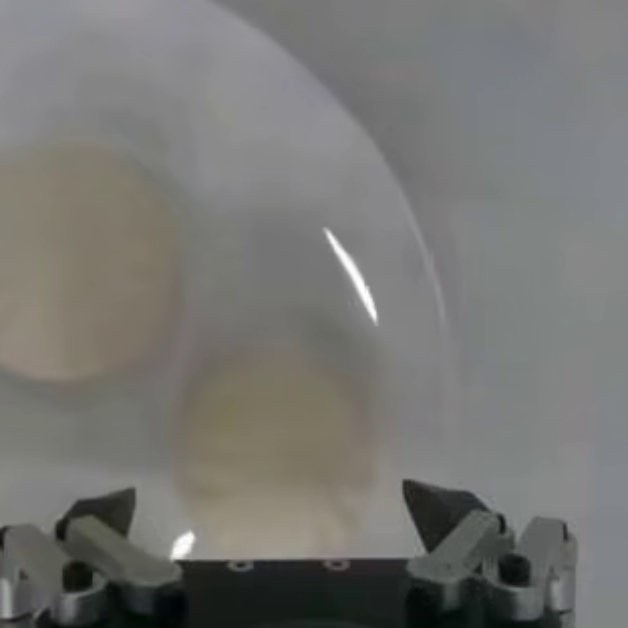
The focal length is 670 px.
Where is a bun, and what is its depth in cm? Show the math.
Location: (274, 431)
Opposite edges: (180, 447), (371, 447)
Span in the image = 371 - 180 = 191 px
Actual span ~ 7.8 cm
Distance = focal length * actual span / span in the image = 670 * 7.8 / 191 = 27.4 cm
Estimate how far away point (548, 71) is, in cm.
30.1
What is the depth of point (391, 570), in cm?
15.8
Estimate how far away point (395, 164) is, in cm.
27.9
